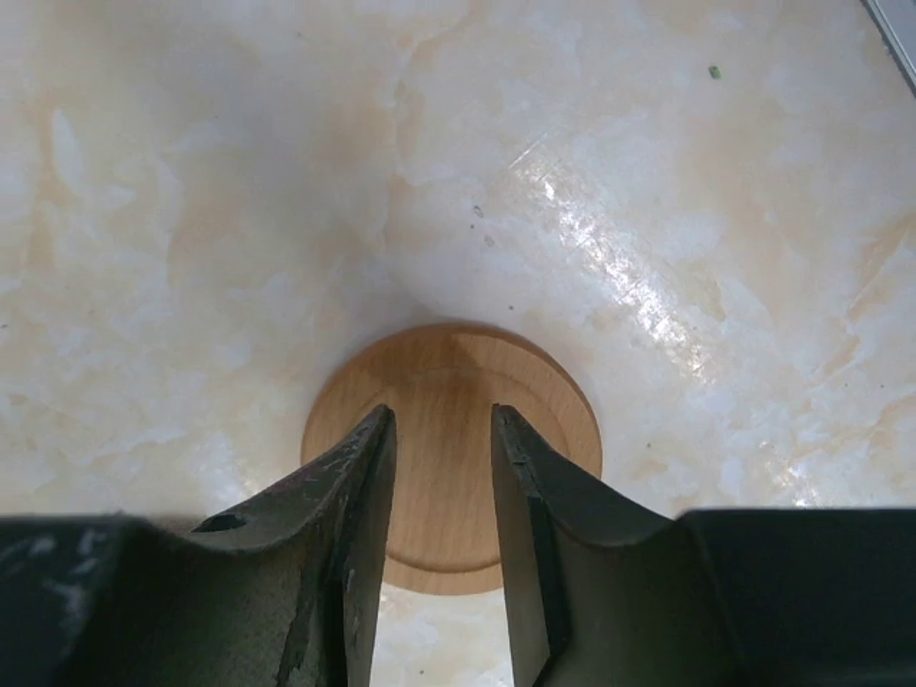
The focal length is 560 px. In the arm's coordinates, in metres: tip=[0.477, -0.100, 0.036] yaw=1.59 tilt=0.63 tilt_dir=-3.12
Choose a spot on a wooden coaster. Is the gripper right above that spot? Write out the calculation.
Wooden coaster: at (440, 375)
Where the gripper would land: (444, 405)
Error right in the image ~ -0.002 m
Error up in the image ~ 0.009 m
Image right, in the arm's axes = (cos(yaw), sin(yaw)) = (cos(1.59), sin(1.59)) = (-0.019, 1.000)
Image up, in the arm's axes = (-sin(yaw), cos(yaw)) = (-1.000, -0.019)
Move = error right * image right + error up * image up = -0.002 * (-0.019, 1.000) + 0.009 * (-1.000, -0.019) = (-0.009, -0.002) m
Target = tip + move = (0.477, -0.100) + (-0.009, -0.002) = (0.468, -0.102) m
Distance to move = sqrt((-0.009)**2 + (-0.002)**2) = 0.009 m
Lined up (within 0.02 m)? 0.009 < 0.02, so yes
